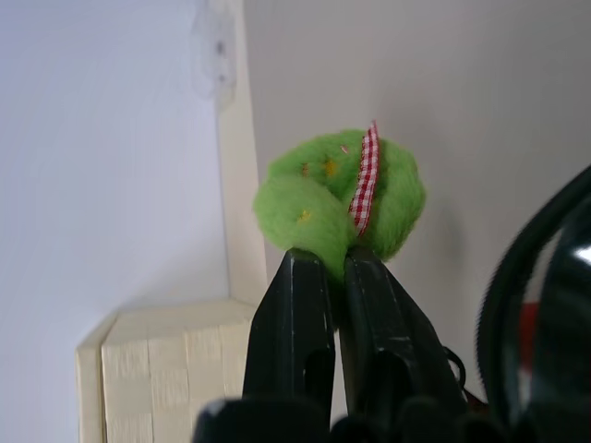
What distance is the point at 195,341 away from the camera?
0.35m

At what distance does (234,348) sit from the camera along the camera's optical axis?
369 millimetres

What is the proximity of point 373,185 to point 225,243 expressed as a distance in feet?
1.66

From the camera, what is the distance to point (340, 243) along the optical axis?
8.5 cm

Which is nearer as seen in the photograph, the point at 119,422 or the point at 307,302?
the point at 307,302

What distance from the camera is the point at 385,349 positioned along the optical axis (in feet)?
0.20

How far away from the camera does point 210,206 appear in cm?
58.5

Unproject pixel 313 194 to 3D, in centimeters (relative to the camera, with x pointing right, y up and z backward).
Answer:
(0.5, 0.8, -9.7)

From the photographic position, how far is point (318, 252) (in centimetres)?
8.3

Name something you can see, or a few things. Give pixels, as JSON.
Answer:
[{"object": "fluffy green zipper tag", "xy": [337, 197]}]

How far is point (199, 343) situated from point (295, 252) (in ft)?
1.02

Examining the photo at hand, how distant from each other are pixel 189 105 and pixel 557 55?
20.76 inches

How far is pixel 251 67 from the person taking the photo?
0.43m

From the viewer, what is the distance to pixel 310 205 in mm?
94

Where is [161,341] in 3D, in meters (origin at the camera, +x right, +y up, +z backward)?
(-0.127, -0.113, -0.342)

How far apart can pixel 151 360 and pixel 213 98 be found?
0.41 metres

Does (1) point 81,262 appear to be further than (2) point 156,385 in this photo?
Yes

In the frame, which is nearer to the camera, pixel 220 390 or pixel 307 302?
pixel 307 302
